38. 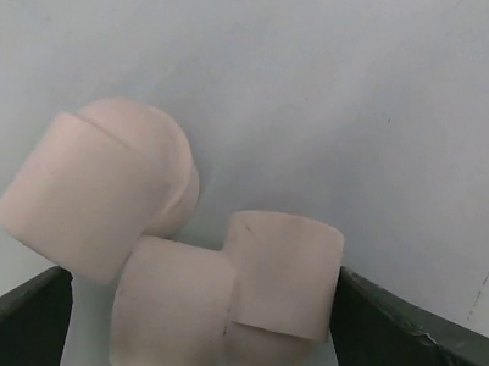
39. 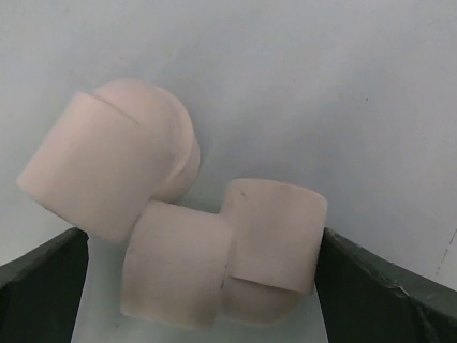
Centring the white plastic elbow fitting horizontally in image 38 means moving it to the right.
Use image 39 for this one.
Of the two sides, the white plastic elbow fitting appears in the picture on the left.
